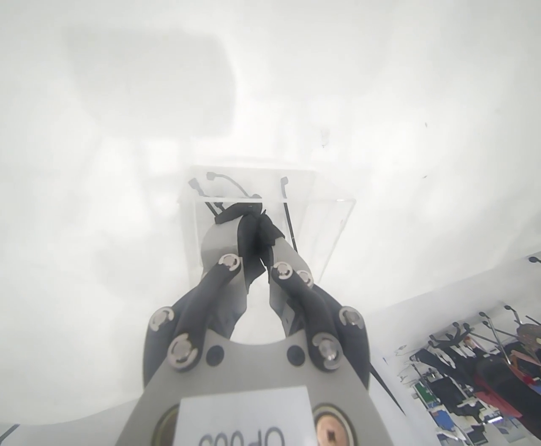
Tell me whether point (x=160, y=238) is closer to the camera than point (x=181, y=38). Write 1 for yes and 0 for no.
0
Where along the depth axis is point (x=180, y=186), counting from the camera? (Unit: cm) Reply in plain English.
The camera sees point (x=180, y=186) at a depth of 12.4 cm.
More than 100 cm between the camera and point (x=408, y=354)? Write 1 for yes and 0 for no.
1
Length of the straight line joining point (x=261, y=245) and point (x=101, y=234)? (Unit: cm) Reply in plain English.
distance from point (x=261, y=245) to point (x=101, y=234) is roughly 11.2 cm
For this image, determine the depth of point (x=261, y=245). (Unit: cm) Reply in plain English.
The picture puts point (x=261, y=245) at a depth of 12.1 cm.
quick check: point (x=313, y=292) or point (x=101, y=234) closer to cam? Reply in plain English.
Point (x=313, y=292) and point (x=101, y=234) differ in depth, and the closer of them is point (x=313, y=292).
